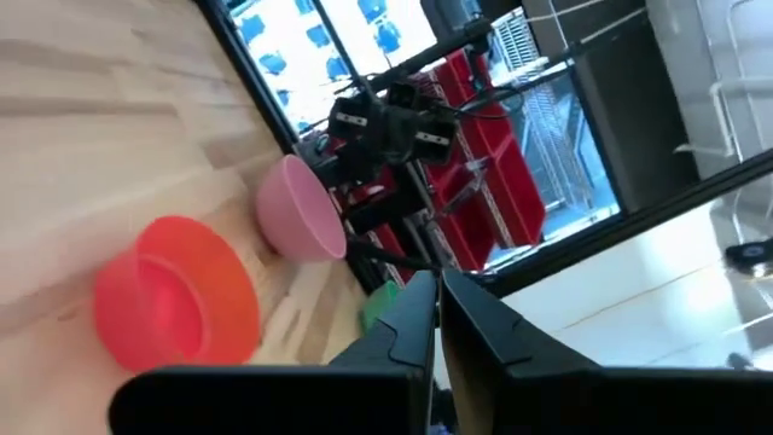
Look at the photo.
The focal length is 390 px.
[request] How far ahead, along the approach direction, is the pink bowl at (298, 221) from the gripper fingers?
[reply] 33.9 cm
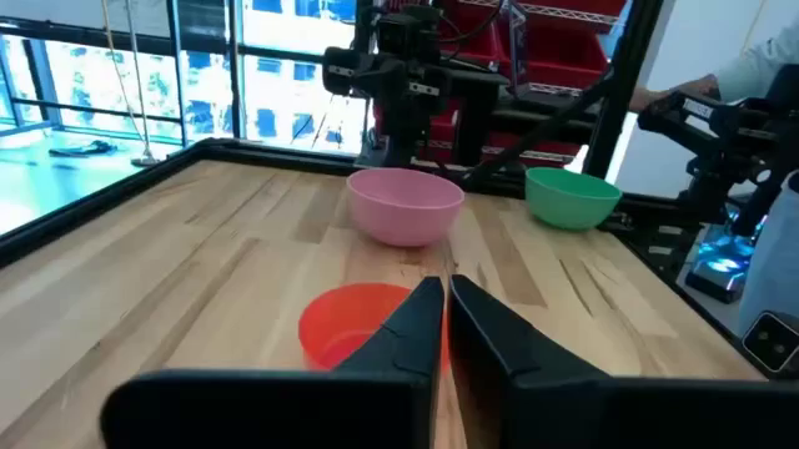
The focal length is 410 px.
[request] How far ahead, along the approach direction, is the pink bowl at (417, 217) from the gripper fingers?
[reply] 36.0 cm
